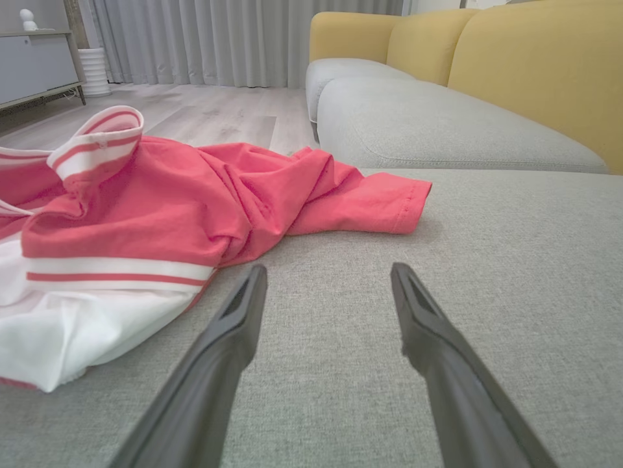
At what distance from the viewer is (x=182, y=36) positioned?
10.173 ft

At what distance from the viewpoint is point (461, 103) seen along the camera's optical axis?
3.045 ft

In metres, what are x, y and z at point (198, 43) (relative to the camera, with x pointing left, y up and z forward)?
(1.077, 1.829, 3.138)

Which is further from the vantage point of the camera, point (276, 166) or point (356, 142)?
point (356, 142)

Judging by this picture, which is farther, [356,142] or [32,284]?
[356,142]

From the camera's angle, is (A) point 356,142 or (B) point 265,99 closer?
(A) point 356,142

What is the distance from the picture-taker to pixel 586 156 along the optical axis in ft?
2.12

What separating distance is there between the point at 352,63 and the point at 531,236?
2075 millimetres

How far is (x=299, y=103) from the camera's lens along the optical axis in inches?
106.14

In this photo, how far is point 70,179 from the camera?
0.16 m

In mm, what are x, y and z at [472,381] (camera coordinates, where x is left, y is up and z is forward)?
(-33, -30, 61)

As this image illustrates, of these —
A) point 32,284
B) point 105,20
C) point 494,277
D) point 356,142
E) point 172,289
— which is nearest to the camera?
point 32,284

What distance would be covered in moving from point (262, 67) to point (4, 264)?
11.715 ft

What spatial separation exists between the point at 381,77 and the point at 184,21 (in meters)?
2.58

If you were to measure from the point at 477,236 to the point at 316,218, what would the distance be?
0.446 feet

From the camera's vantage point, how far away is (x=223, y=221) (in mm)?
208

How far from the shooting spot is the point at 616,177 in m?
0.43

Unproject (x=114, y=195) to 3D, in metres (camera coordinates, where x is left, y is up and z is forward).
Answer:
(0.114, 0.022, 0.189)

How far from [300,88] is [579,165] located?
3.14 metres

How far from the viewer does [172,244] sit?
6.97 inches

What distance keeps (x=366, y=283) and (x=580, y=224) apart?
0.23 metres

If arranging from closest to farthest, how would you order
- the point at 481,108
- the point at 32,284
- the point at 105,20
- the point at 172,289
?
the point at 32,284 < the point at 172,289 < the point at 481,108 < the point at 105,20

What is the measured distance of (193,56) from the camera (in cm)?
319.3
